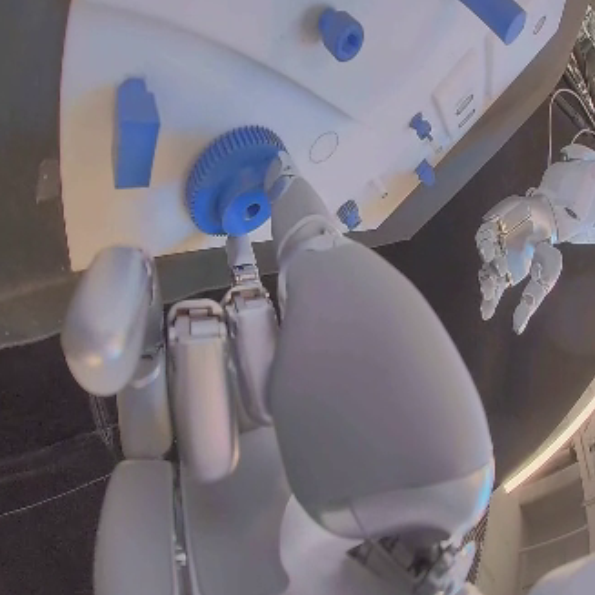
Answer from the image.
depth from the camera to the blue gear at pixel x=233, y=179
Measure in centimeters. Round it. Measured from the camera, the blue gear at pixel x=233, y=179 is 11 cm away.
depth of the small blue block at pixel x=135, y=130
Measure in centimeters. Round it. Measured from the camera, the small blue block at pixel x=135, y=130 is 5 cm away.
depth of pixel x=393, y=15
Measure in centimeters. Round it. Measured from the camera, pixel x=393, y=15 is 7 cm away.
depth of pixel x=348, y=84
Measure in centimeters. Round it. Measured from the camera, pixel x=348, y=84 is 10 cm away.
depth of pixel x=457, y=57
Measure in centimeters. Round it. Measured from the camera, pixel x=457, y=57 is 13 cm away.
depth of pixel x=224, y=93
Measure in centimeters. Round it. Measured from the camera, pixel x=224, y=93 is 8 cm away.
